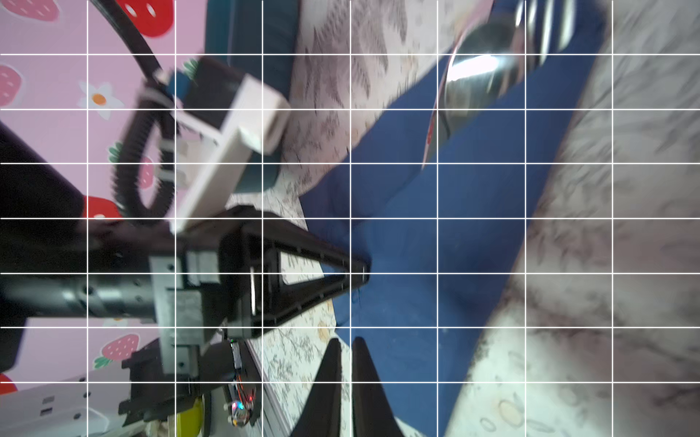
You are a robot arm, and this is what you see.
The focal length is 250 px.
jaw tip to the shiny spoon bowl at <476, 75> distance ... 5in
